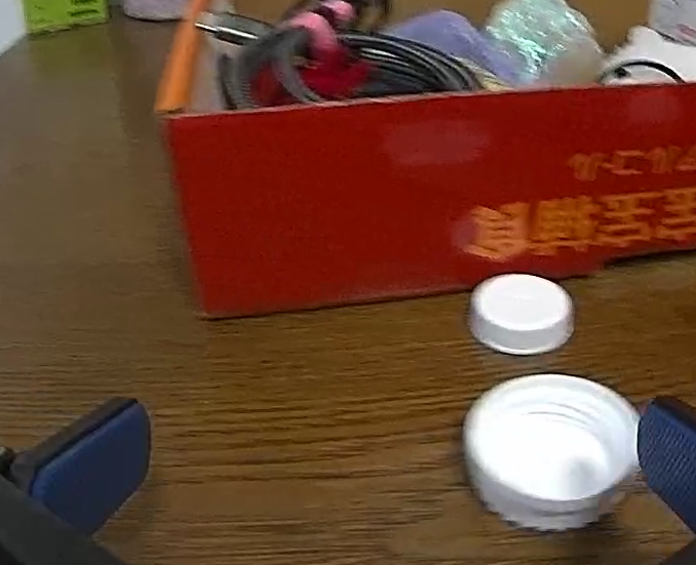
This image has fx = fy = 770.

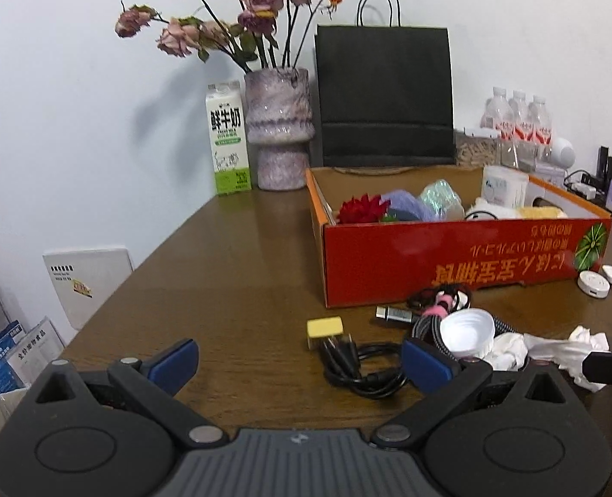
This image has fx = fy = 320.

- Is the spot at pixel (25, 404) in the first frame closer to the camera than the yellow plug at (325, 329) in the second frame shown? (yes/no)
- No
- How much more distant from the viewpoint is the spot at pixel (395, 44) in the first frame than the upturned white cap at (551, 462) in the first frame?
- 108 mm
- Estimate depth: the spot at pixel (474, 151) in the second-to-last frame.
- 217 mm
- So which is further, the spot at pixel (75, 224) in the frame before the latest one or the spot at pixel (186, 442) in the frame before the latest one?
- The spot at pixel (75, 224) in the frame before the latest one
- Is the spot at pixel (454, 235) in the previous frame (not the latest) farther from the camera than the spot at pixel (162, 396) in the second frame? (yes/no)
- Yes
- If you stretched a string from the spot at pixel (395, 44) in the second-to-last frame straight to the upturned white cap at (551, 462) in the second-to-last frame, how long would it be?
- 171 mm
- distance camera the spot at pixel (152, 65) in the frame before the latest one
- 488 mm
